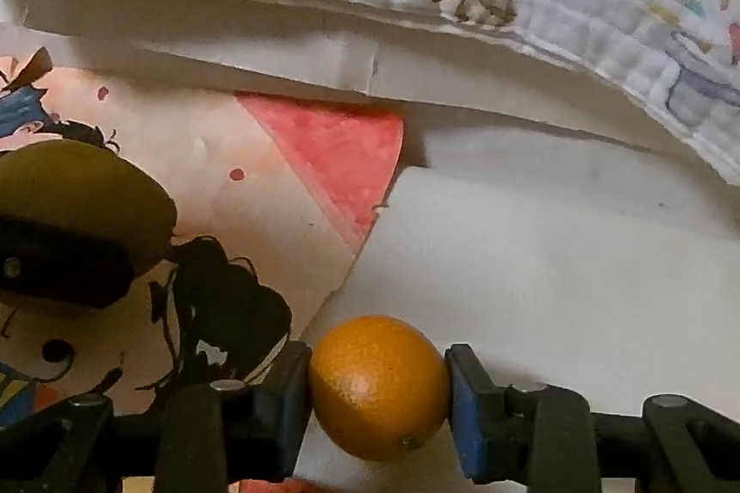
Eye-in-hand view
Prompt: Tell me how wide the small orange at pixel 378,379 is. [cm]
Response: 2.9

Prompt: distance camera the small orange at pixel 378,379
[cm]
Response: 12.6

